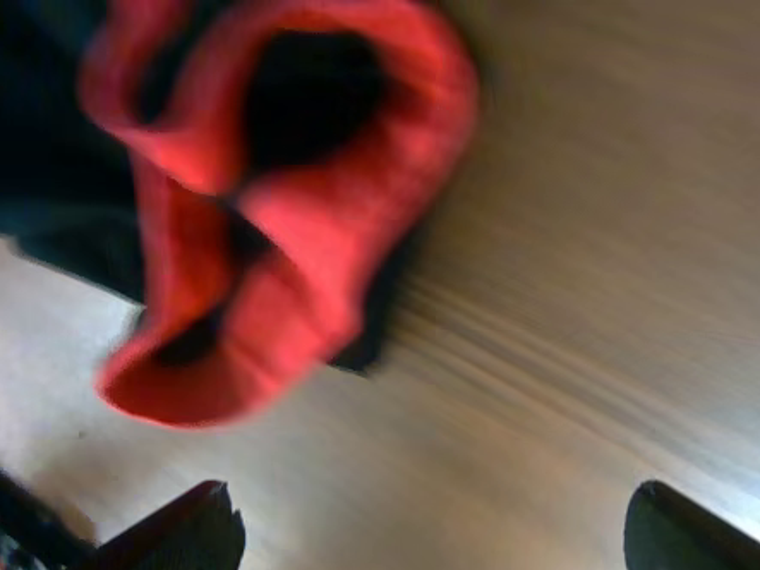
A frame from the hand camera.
Operator: Relative to the gripper, how far over to the left or right is the dark fabric at pixel (18, 170)?
[a] 8 inches right
[b] 8 inches left
Robot: [b] 8 inches left
Operator: How far forward, along the gripper's axis, is the dark fabric at pixel (18, 170) from the tips of the jaws?
[a] 7 inches
[b] 16 inches
[c] 3 inches
Robot: [a] 7 inches
